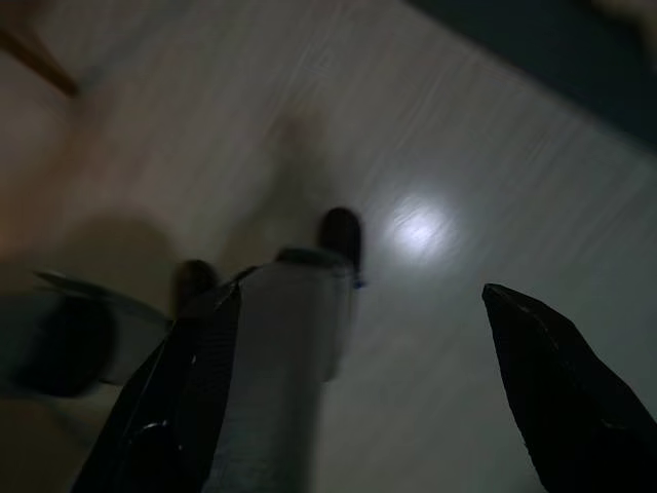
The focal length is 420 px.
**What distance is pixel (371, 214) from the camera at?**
~59.8 cm

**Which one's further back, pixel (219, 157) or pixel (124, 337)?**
Pixel (219, 157)

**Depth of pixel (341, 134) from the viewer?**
~59.3 cm

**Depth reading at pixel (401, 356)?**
~60.6 cm

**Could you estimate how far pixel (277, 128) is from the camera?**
~60.7 cm

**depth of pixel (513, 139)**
~55.8 cm

